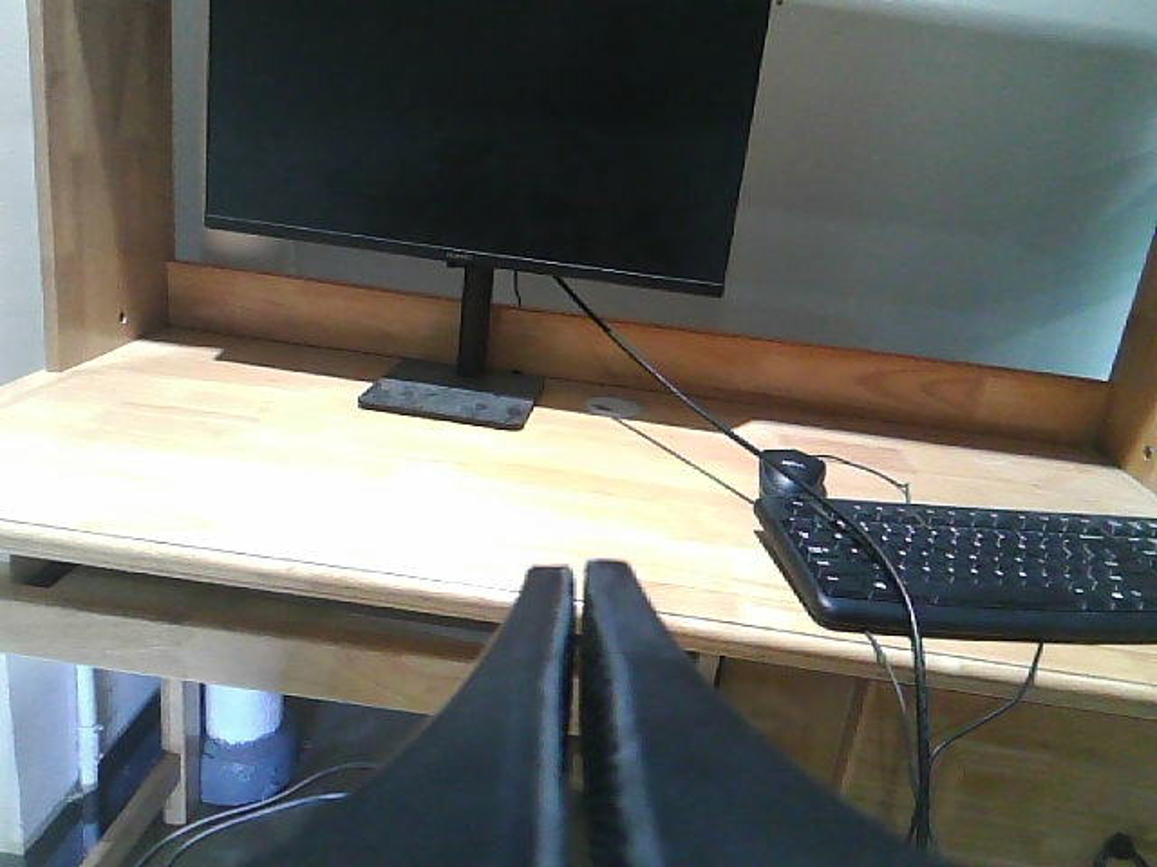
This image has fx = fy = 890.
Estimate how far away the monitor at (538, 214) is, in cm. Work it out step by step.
True size ≈ 54.0 cm
Opposite edges: (206, 214), (734, 214)
Size in the image = 734 − 206 = 528 px
Depth = focal length × true size ÷ size in the image = 890 × 54.0 ÷ 528 = 91.0 cm
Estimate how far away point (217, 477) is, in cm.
72.0
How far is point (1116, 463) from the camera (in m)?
1.044
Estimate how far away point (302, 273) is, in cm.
110.2
